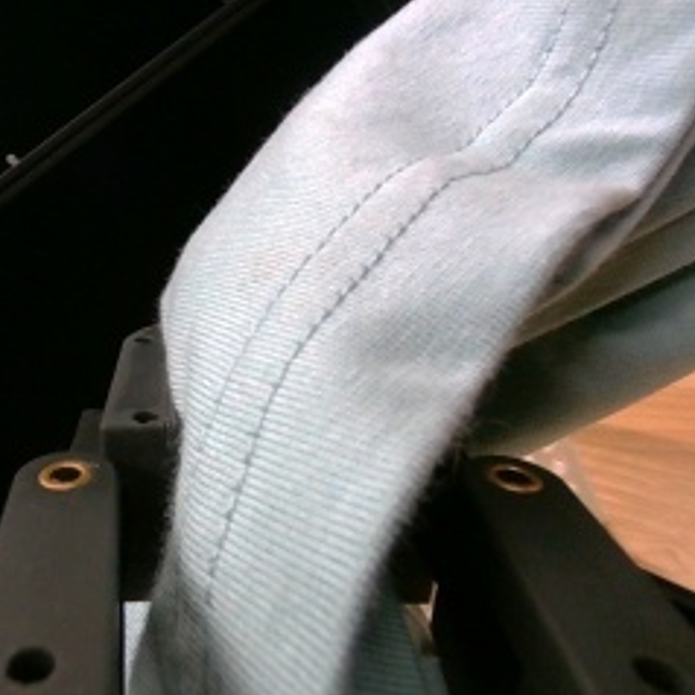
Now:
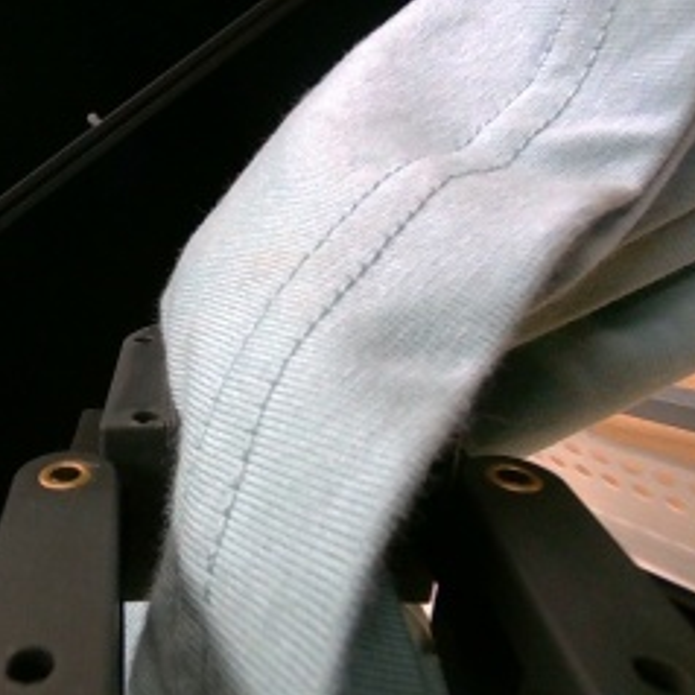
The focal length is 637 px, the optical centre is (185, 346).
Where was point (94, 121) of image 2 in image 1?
[13, 161]
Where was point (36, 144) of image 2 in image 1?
out of view
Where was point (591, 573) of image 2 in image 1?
on the gripper
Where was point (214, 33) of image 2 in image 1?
[120, 81]
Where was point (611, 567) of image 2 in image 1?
on the gripper
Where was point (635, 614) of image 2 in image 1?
on the gripper
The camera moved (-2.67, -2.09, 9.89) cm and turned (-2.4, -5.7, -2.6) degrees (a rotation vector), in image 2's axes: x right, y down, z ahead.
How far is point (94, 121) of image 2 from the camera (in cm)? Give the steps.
In image 1: (13, 161)
Lens distortion: small
With the camera's turn undone = (13, 161) rotated by (2.4, 5.7, 2.6) degrees = (87, 130)
Disparity in y = 130 - 121 = 9 px, too small to triangulate
Estimated depth ≈ 92.3 cm
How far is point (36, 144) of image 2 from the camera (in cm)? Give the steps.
In image 1: out of view, so can't triangulate
Estimated depth ≈ 91.0 cm
